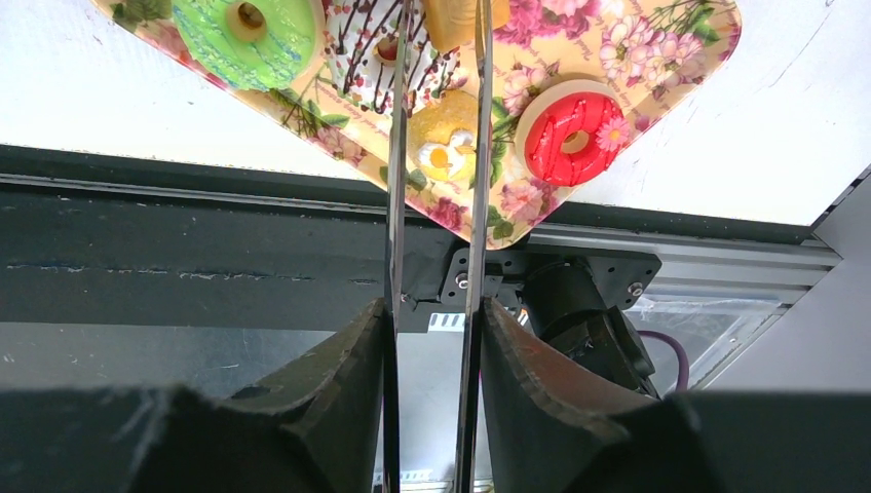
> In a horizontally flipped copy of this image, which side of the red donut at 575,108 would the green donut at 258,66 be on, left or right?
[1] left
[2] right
2
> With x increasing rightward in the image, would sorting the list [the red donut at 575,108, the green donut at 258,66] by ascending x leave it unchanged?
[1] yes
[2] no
2
